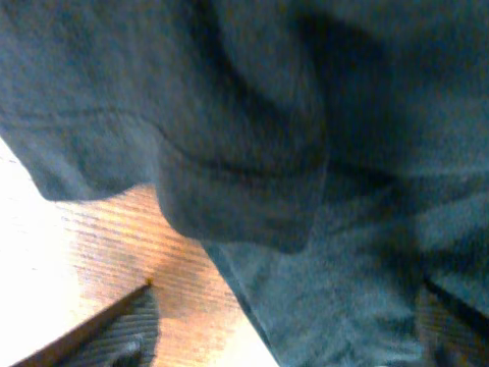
Operator: do i go right to grab the dark fabric located at (x=372, y=137)?
Robot: yes
